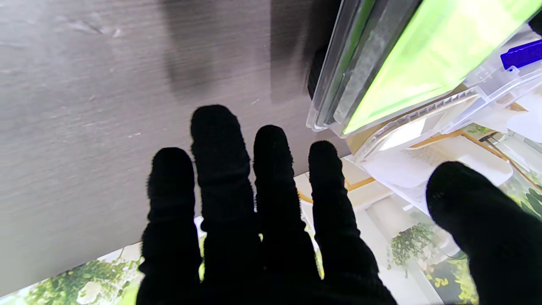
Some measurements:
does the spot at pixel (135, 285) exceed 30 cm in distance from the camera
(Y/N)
Y
